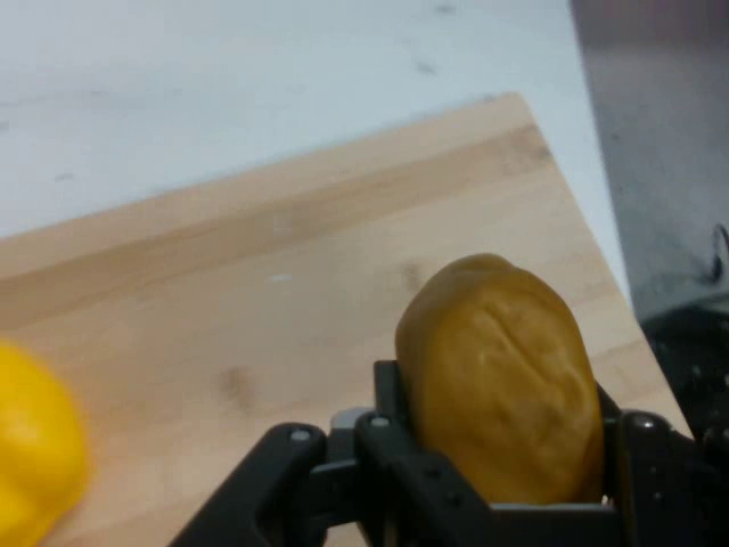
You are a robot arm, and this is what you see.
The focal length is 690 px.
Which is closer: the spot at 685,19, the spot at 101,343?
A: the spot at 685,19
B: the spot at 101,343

B

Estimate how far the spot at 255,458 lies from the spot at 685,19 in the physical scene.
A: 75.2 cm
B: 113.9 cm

B

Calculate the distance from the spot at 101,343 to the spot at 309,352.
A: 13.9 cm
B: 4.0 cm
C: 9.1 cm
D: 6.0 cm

C

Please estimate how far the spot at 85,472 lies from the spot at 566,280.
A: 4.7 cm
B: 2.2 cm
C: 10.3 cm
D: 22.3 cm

D

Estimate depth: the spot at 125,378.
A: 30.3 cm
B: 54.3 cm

A

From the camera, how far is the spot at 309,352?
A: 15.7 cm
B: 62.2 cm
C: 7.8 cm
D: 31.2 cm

D

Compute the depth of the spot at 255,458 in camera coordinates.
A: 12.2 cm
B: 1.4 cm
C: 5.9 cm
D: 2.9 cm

A

